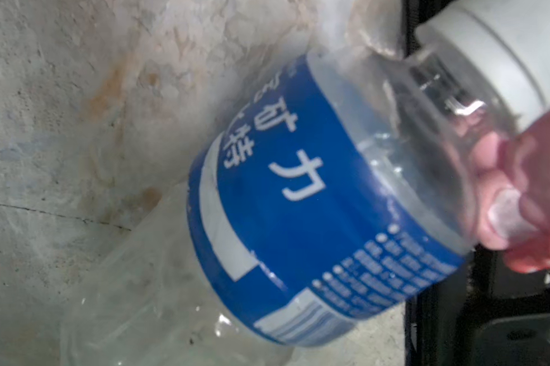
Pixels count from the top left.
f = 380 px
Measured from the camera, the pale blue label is 3.2 inches away.
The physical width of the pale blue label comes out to 1.8 inches.
